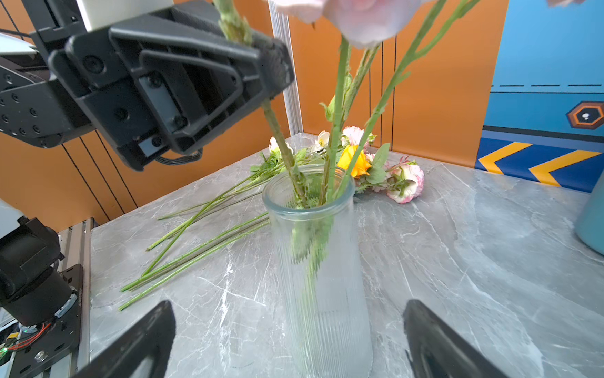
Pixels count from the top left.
Identify whichever of the spot at column 62, row 210 and the spot at column 533, row 152 lies farther from the camera.
A: the spot at column 62, row 210
B: the spot at column 533, row 152
Answer:
A
Tell me if the spot at column 520, row 165 is farther away than the spot at column 128, row 300.
A: No
B: Yes
Answer:
B
how far away is the spot at column 203, row 221 from the camera in this shot
A: 9.6 in
B: 20.1 in
C: 13.9 in
Answer:
B
Determine whether the spot at column 128, row 103 or the spot at column 505, row 169 is closer to the camera.
A: the spot at column 128, row 103
B: the spot at column 505, row 169
Answer:
A
how far apart the spot at column 533, row 152 and the spot at column 128, row 103
A: 4.0 in
B: 7.4 in
C: 25.6 in
D: 13.8 in
Answer:
C
In three-dimensional space, how far apart are the spot at column 520, row 165 and the spot at column 203, row 221?
A: 6.8 in
B: 26.7 in
C: 10.8 in
D: 17.0 in
Answer:
B
